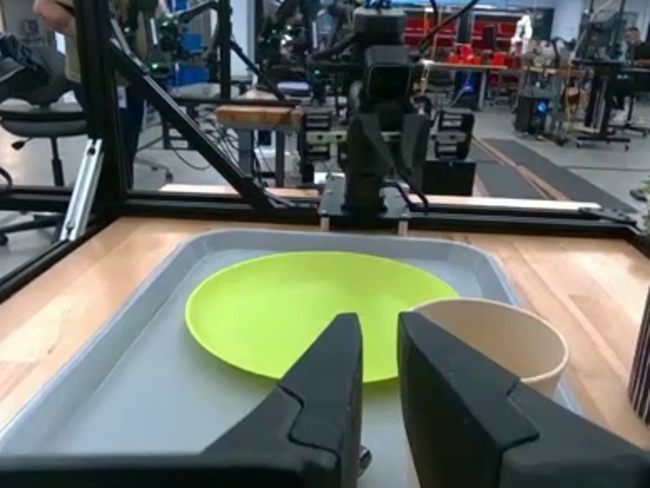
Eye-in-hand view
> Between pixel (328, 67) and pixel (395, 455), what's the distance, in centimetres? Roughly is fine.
Approx. 44 centimetres
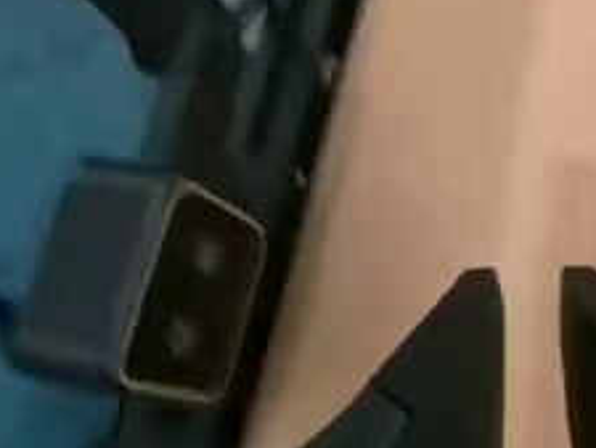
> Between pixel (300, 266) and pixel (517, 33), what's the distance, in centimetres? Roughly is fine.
Approx. 8 centimetres
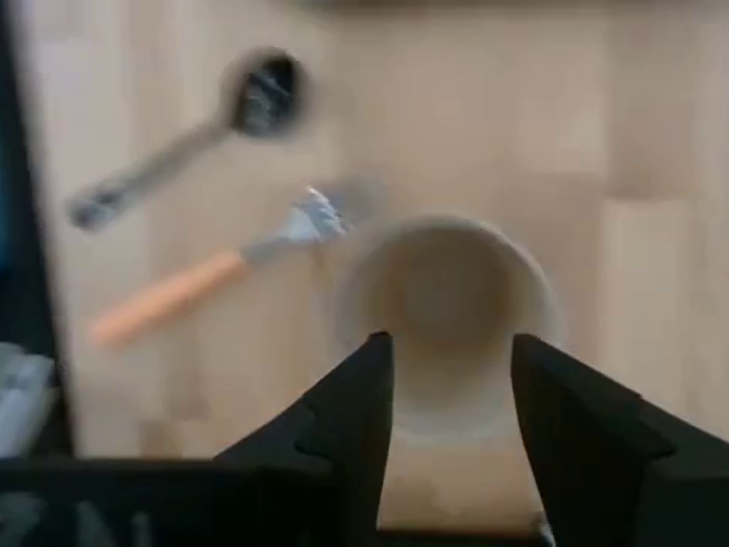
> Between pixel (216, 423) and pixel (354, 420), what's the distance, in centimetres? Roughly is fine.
Approx. 22 centimetres
